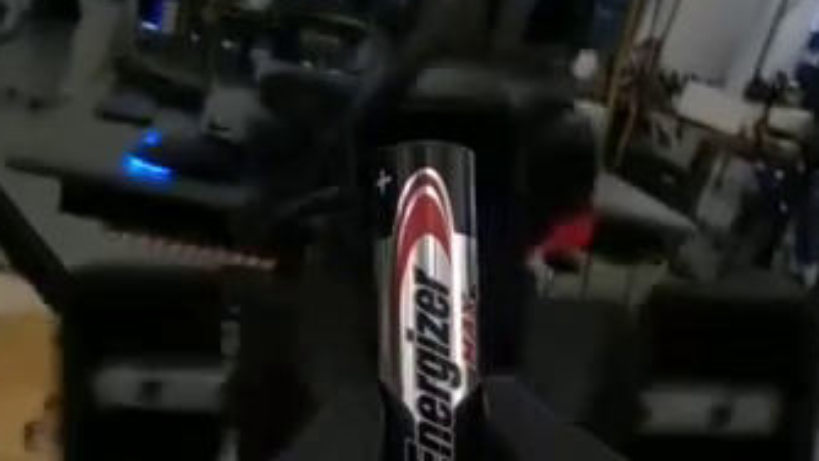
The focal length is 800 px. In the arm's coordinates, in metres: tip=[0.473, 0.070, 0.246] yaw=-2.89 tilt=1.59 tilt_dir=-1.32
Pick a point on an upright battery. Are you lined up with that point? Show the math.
Upright battery: at (432, 346)
Going straight down, the gripper lands at: (421, 414)
Error right in the picture ≈ -0.002 m
Error up in the picture ≈ -0.003 m
Picture right, in the arm's axes = (cos(yaw), sin(yaw)) = (cos(-2.89), sin(-2.89)) = (-0.969, -0.249)
Picture up, in the arm's axes = (-sin(yaw), cos(yaw)) = (0.249, -0.969)
Move = error right × picture right + error up × picture up = -0.002 × (-0.969, -0.249) + (-0.003) × (0.249, -0.969) = (0.001, 0.003) m
New position = tip + move = (0.473, 0.070) + (0.001, 0.003) = (0.474, 0.073) m
Distance to move = √(0.001² + 0.003²) = 0.003 m
Lined up (within 0.02 m)? 0.003 < 0.02, so yes
